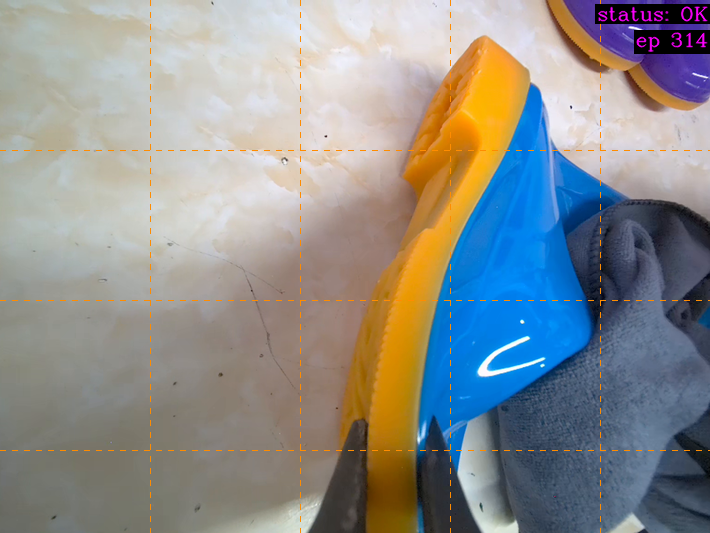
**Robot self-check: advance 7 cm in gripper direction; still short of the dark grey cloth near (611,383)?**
no

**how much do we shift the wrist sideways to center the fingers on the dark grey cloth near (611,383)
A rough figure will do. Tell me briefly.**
9 cm right.

